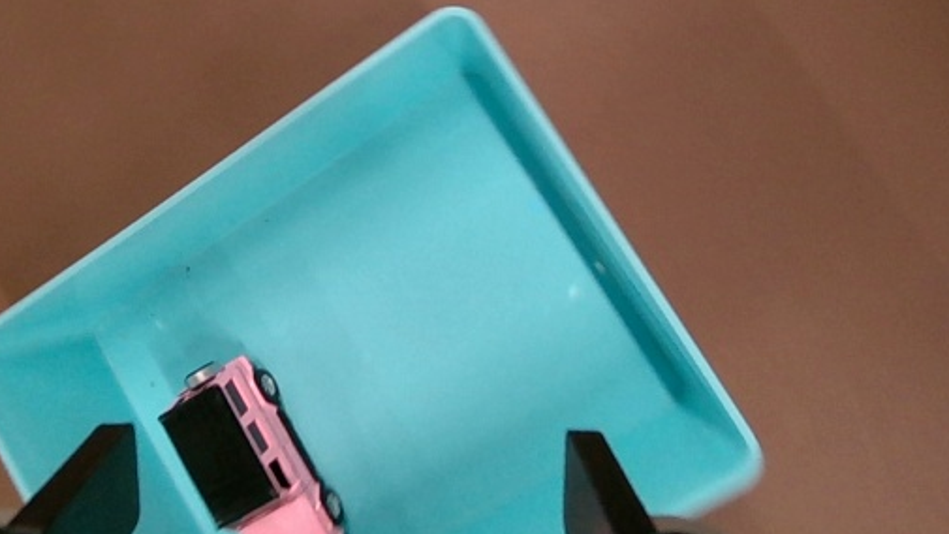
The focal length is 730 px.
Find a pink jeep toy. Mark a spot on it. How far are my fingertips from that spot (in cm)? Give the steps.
Where the fingertips would meet: at (356, 444), depth ~ 16.4 cm
Pink jeep toy: at (258, 469), depth ~ 38.6 cm
Forward = object depth - fingertip depth = 38.6 - 16.4 = 22.2 cm
Right of the fingertips ~ -6.7 cm
Down from the fingertips ~ 9.5 cm
Straight-line distance = sqrt(forward**2 + right**2 + down**2) = sqrt(22.2**2 + (-6.7)**2 + 9.5**2) = 25.1 cm
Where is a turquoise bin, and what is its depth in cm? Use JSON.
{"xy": [589, 271], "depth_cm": 39.8}
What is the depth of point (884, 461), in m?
0.37
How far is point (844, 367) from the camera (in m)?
0.38
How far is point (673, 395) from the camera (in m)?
0.39
